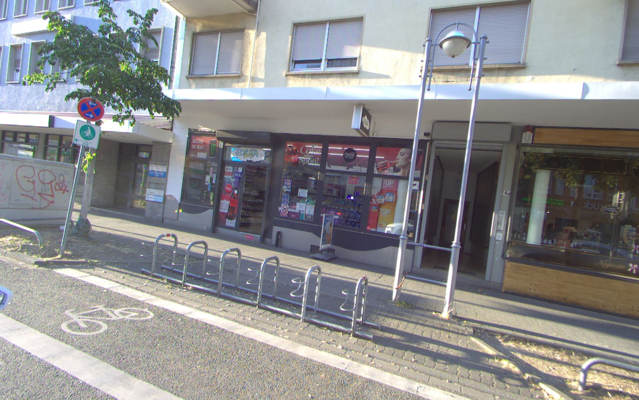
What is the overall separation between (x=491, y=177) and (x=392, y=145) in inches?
158

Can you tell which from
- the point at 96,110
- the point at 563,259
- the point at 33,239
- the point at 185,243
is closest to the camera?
the point at 96,110

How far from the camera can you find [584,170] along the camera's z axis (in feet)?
22.6

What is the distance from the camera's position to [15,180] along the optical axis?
25.5 feet

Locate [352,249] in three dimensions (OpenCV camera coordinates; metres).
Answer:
(0.85, 1.06, 8.88)

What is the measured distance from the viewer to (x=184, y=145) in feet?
37.4

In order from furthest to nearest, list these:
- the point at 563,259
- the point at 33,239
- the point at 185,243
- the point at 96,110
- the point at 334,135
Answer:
1. the point at 334,135
2. the point at 185,243
3. the point at 563,259
4. the point at 33,239
5. the point at 96,110

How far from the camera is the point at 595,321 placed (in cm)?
599

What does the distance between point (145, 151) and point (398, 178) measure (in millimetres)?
13400

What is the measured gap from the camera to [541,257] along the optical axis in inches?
281

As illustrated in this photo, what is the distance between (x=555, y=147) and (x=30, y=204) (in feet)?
40.5

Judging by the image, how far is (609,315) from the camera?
260 inches

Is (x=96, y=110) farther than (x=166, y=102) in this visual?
No

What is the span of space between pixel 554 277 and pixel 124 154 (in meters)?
15.7

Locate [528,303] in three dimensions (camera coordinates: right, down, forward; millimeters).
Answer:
(4236, 1865, 6714)

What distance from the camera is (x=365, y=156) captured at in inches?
347

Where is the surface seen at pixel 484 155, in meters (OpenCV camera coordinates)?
(4.52, -1.41, 9.05)

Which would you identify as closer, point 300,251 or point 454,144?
point 454,144

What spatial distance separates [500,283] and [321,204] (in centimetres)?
479

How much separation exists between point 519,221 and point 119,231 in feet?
41.2

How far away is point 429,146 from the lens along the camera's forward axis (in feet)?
26.8

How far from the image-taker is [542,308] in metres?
6.48

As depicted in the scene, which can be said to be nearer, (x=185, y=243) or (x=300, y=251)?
(x=185, y=243)
